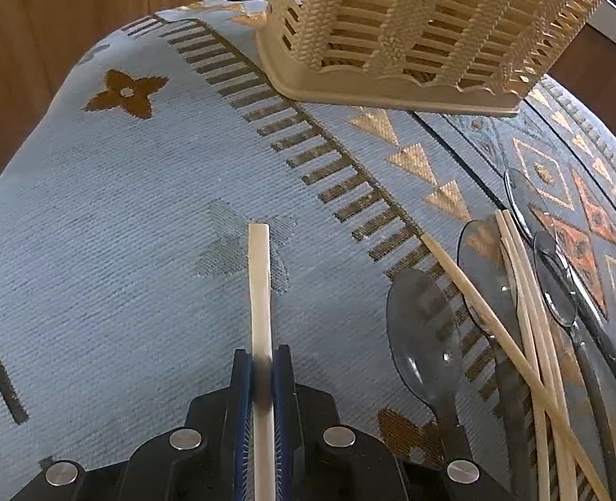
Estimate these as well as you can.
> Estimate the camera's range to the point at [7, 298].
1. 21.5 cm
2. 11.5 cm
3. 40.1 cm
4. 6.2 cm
2
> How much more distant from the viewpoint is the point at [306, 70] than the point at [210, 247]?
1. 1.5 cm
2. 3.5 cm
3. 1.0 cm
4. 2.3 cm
2
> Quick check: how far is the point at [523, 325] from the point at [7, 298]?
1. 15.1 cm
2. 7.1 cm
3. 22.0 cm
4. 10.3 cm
3
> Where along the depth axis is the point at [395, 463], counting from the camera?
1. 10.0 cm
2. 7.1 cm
2
